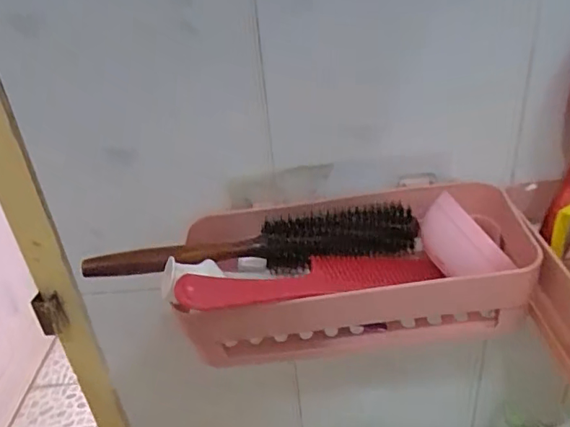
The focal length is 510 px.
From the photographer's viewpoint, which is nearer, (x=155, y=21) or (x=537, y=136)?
(x=155, y=21)

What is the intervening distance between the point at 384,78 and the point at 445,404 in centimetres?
39.7

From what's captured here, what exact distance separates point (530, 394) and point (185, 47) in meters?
0.482

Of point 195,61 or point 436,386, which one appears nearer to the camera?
point 195,61

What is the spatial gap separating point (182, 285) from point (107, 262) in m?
0.068

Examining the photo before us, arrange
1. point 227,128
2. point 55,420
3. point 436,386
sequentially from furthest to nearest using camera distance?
point 55,420 > point 436,386 > point 227,128

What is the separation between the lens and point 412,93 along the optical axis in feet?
1.114

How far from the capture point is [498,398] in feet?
1.791

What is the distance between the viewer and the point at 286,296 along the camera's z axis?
1.117 ft

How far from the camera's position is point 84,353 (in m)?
0.539

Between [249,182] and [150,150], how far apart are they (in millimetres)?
99

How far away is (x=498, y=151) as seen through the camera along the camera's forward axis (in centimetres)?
45.7

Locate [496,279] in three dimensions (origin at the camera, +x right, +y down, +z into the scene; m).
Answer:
(0.139, 0.043, 0.336)

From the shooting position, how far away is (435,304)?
348 millimetres

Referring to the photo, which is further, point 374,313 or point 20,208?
point 20,208

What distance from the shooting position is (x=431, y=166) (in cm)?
46.0

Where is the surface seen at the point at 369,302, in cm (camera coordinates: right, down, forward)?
(5.7, 6.0, 34.7)

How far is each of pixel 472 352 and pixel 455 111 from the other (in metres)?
0.265

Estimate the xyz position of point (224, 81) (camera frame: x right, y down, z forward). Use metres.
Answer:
(-0.048, -0.105, 0.407)

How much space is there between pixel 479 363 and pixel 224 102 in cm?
36.5

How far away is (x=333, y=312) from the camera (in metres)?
0.350

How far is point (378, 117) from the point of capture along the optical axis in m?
0.400

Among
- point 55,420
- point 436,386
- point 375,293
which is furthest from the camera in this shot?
point 55,420
